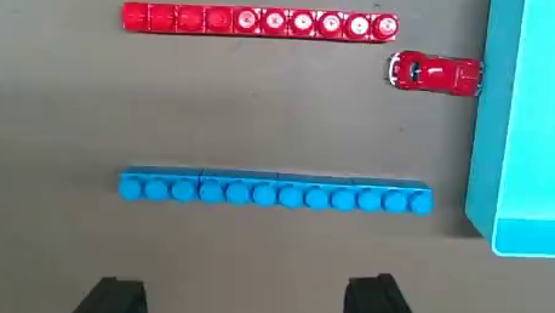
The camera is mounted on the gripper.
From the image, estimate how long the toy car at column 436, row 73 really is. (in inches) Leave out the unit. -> 4.3
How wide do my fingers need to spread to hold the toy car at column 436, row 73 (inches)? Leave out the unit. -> 1.7
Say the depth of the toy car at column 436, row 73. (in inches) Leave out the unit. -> 22.0
